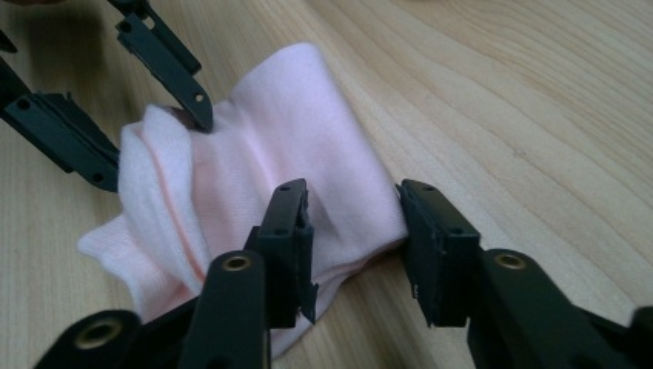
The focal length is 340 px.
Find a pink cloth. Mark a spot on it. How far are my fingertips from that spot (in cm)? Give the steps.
Where the fingertips would meet: pixel (352, 203), depth: about 11.2 cm
Pink cloth: pixel (197, 180), depth: about 8.8 cm
Ahead = object depth - fingertip depth = 8.8 - 11.2 = -2.4 cm
Right of the fingertips: about -4.2 cm
Down from the fingertips: about -0.7 cm
Straight-line distance = sqrt(ahead^2 + right^2 + down^2) = sqrt((-2.4)^2 + (-4.2)^2 + (-0.7)^2) = 4.9 cm
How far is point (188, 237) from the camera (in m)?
0.08
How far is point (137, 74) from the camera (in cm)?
16.1
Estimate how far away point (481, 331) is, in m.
0.07
